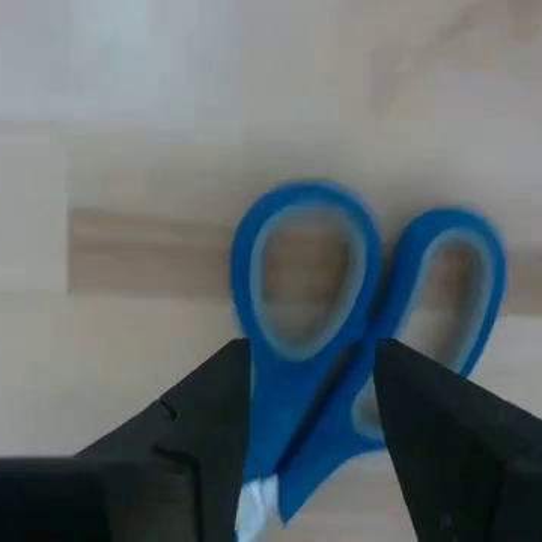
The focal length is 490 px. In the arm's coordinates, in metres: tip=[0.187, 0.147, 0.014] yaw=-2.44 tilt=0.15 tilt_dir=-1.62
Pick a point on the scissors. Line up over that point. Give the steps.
Scissors: pixel (294, 452)
Spot straight below the gripper: (295, 313)
Error right in the image ≈ -0.001 m
Error up in the image ≈ -0.038 m
Image right, in the arm's axes = (cos(yaw), sin(yaw)) = (cos(-2.44), sin(-2.44)) = (-0.764, -0.645)
Image up, in the arm's axes = (-sin(yaw), cos(yaw)) = (0.645, -0.764)
Move = error right × image right + error up × image up = -0.001 × (-0.764, -0.645) + (-0.038) × (0.645, -0.764) = (-0.024, 0.030) m
New position = tip + move = (0.187, 0.147) + (-0.024, 0.030) = (0.163, 0.177) m
Length of the move = √((-0.024)² + 0.030²) = 0.038 m
Already lined up (within 0.02 m)? 0.038 ≥ 0.02, so no
